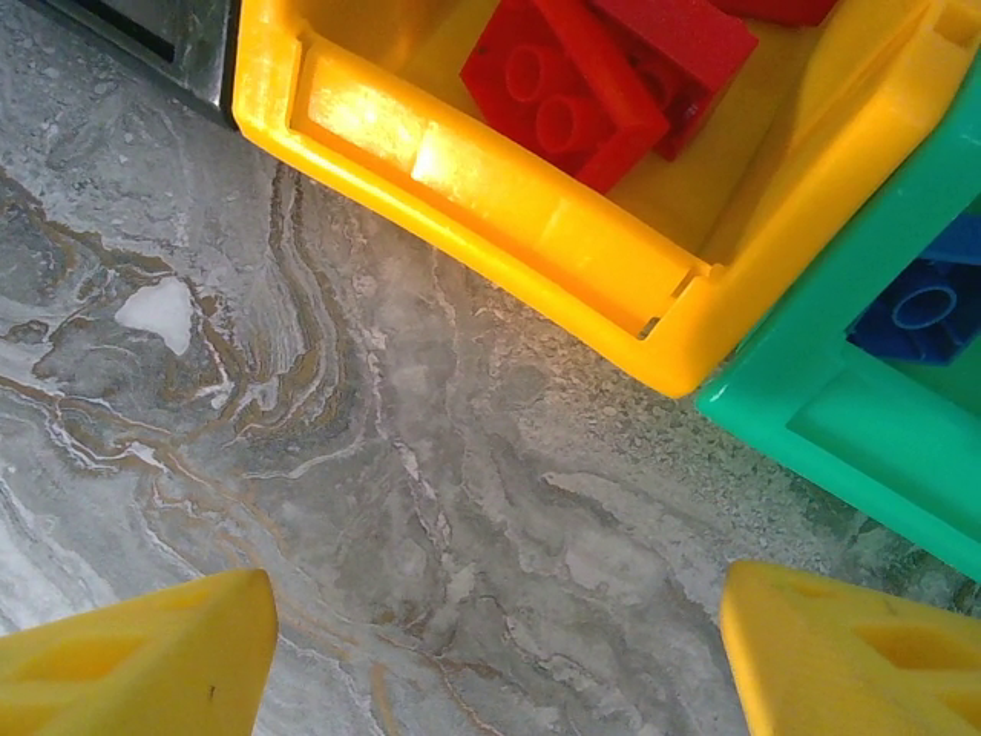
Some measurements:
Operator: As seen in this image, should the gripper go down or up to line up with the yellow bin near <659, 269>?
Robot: Up
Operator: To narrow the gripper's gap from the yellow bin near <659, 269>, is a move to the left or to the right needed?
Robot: Right
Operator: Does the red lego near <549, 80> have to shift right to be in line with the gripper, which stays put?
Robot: No
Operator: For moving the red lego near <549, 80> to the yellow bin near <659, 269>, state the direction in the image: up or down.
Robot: Down
